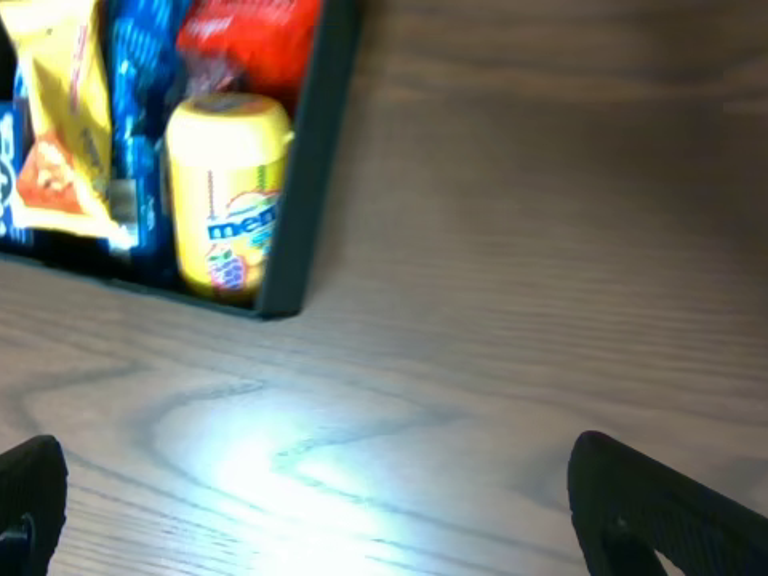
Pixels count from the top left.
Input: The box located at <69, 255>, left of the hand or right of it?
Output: left
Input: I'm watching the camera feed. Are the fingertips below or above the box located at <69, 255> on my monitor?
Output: below
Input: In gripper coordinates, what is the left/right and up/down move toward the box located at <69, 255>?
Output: left: 13.9 centimetres, down: 3.7 centimetres
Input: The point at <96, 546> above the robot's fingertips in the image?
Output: nope
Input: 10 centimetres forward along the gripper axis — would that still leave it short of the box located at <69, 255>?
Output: yep
